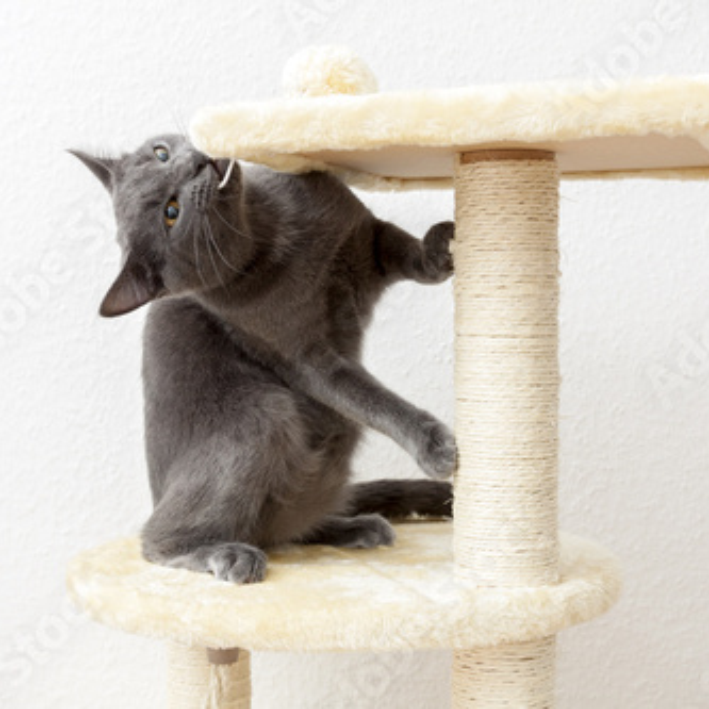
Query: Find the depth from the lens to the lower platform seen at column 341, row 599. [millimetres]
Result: Close to 1155 millimetres.
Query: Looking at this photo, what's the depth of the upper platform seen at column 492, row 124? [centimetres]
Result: The upper platform seen at column 492, row 124 sits about 109.2 centimetres away.
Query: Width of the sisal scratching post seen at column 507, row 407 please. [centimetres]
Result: About 6.9 centimetres across.
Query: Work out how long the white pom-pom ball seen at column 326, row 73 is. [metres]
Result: It's about 0.067 metres long.
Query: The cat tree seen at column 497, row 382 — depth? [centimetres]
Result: About 117.6 centimetres from the camera.
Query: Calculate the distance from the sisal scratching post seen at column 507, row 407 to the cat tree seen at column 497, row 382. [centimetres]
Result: Roughly 1.9 centimetres.
